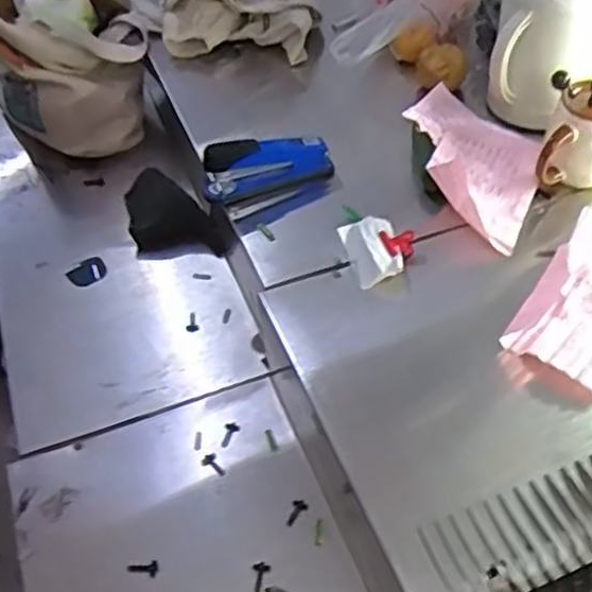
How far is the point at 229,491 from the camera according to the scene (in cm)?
75.1

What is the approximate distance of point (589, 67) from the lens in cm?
88.7

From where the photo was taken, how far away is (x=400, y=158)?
1102 mm

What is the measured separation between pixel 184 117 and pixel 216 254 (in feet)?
0.81

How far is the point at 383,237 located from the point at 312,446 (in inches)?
9.43

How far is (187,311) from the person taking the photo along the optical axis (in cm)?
94.4

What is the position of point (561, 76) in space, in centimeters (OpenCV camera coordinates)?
(29.1, -23.8, 80.0)

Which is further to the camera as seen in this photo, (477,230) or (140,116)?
(140,116)

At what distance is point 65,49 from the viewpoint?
1095mm

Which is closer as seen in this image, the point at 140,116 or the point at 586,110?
the point at 586,110

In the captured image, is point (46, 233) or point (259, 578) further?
point (46, 233)

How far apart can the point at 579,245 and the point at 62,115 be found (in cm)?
79.0

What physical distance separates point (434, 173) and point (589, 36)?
260mm

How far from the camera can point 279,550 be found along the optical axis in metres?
0.70

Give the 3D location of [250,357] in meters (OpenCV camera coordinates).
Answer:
(-0.054, 0.074, 0.883)

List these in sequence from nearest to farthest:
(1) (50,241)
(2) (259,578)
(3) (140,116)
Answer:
(2) (259,578), (1) (50,241), (3) (140,116)

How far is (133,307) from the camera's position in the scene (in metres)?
0.96

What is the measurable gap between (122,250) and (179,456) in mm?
337

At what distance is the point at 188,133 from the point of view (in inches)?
45.33

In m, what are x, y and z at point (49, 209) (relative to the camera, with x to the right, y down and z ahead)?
(-0.362, -0.125, 1.127)

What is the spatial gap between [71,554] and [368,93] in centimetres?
73.1

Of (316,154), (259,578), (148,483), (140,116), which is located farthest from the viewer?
(140,116)

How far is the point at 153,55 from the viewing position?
113.6 centimetres
